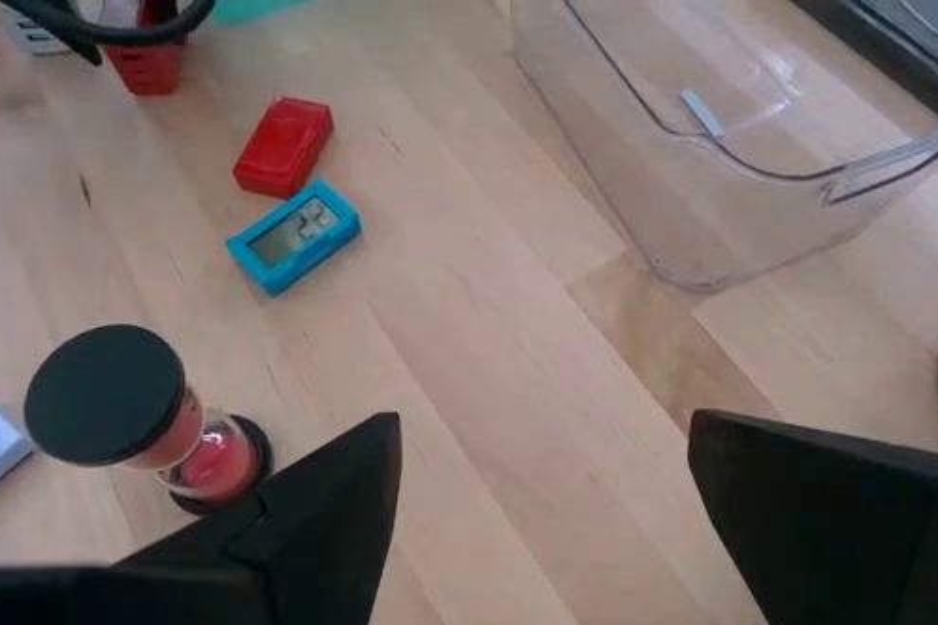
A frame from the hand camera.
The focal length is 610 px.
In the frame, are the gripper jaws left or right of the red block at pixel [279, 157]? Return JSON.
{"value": "right"}
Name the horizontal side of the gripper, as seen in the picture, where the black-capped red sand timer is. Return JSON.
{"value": "left"}
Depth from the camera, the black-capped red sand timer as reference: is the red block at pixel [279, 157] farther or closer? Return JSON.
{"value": "farther"}
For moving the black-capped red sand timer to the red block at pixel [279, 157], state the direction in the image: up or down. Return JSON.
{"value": "up"}
